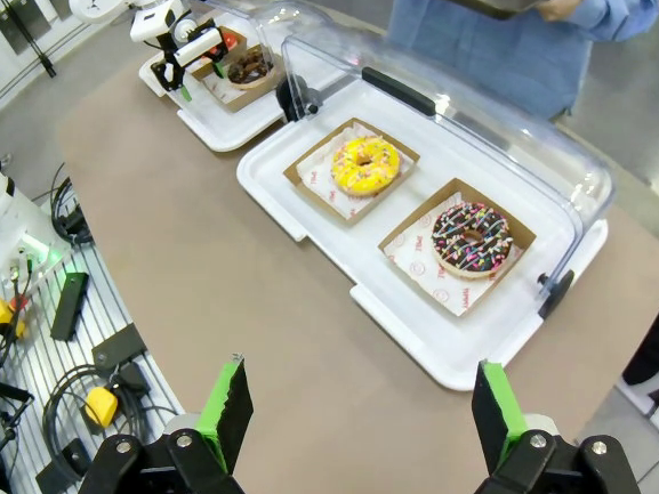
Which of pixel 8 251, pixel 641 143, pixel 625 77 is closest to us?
pixel 8 251

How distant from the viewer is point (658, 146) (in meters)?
1.55

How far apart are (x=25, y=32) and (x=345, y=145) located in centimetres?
414.4

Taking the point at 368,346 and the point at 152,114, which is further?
the point at 152,114

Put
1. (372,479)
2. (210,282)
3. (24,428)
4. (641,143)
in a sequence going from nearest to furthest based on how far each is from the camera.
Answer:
(372,479)
(210,282)
(24,428)
(641,143)

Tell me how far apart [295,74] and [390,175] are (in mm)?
211

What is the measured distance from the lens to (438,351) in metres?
0.43

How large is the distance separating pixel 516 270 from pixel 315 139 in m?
0.34

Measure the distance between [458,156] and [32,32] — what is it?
14.145 feet

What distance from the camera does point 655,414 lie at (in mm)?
1008

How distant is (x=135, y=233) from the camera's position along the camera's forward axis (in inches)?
24.12

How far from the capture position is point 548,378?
397 millimetres

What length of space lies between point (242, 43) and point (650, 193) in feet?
5.81

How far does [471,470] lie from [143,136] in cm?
77.3

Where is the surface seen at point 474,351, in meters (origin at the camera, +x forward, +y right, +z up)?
(0.420, 0.157, -0.114)

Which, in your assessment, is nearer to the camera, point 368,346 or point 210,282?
point 368,346

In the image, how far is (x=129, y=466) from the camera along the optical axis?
0.08 meters

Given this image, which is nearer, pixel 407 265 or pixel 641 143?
pixel 407 265

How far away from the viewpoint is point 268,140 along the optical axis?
61.1 centimetres

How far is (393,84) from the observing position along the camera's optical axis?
1.214 ft

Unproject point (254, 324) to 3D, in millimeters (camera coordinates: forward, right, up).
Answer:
(495, -93, -95)

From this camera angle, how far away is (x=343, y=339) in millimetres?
465

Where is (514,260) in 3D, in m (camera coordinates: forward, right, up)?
(0.438, 0.210, -0.015)
